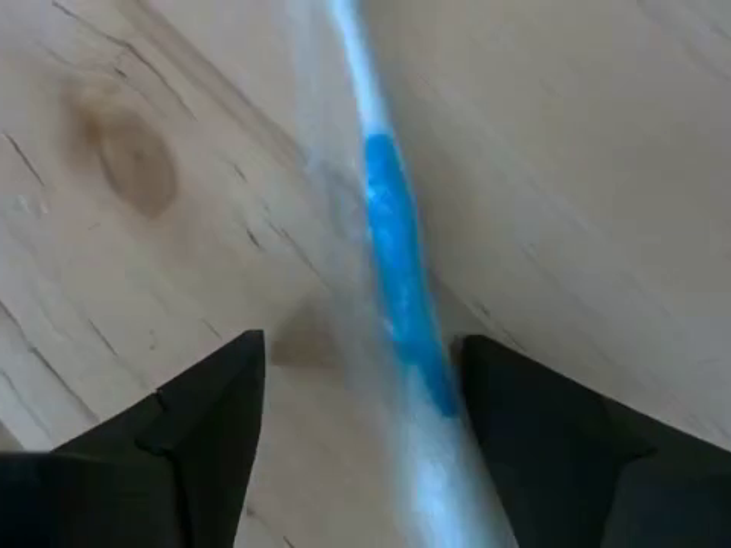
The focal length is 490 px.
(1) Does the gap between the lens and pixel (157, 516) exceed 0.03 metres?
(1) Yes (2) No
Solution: 1
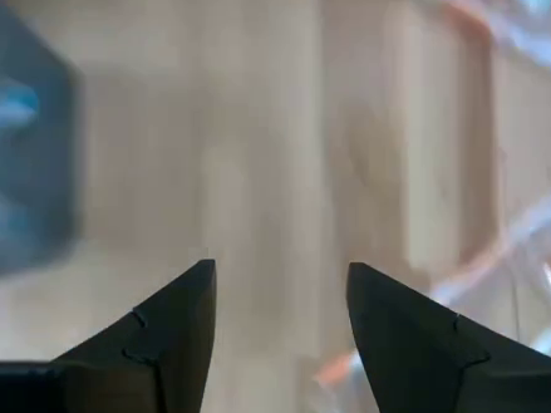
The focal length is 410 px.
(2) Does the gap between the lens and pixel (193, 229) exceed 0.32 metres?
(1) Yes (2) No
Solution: 2
